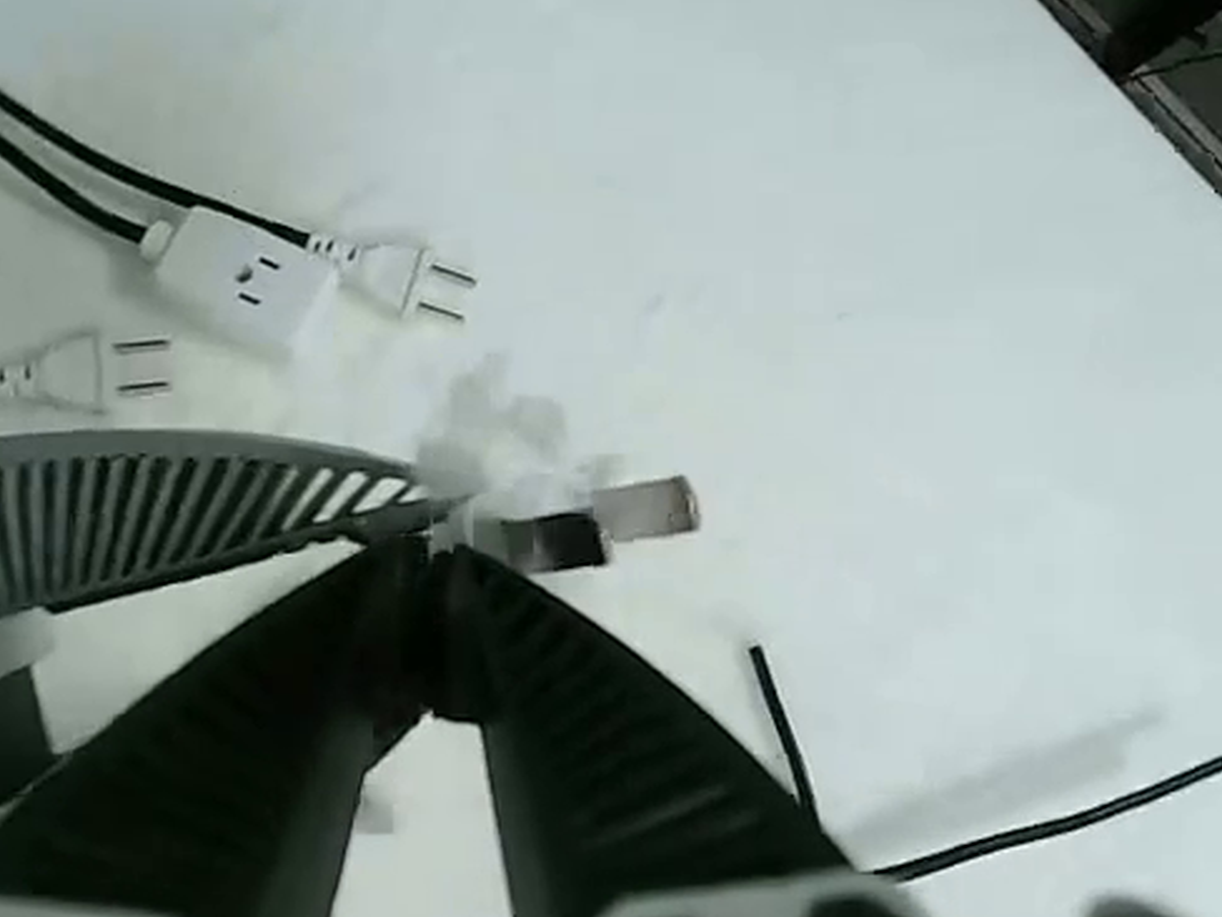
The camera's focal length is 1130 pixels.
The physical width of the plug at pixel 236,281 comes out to 0.03 m.
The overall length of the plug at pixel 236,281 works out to 0.06 m.
